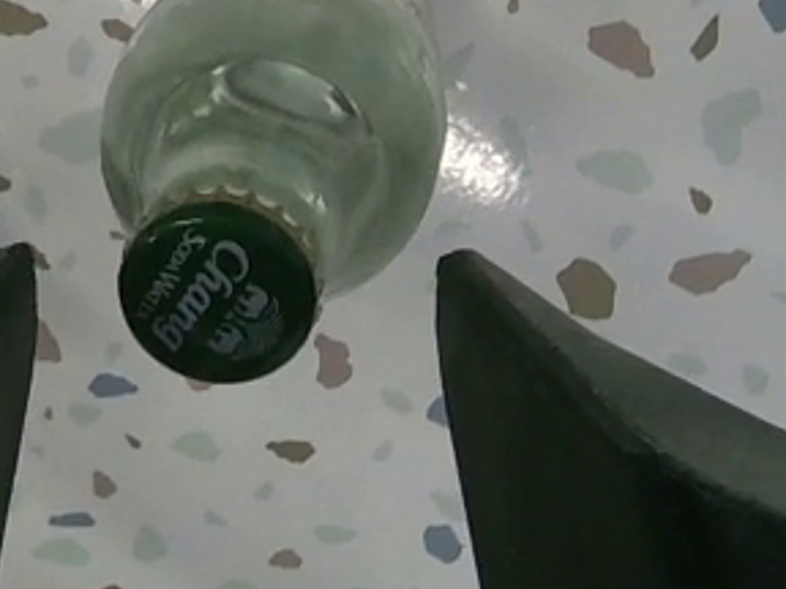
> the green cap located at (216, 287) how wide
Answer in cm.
3 cm
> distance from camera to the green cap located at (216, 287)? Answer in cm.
14 cm
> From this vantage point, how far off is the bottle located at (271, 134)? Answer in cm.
16 cm
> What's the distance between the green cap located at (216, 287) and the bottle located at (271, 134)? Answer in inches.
1 in
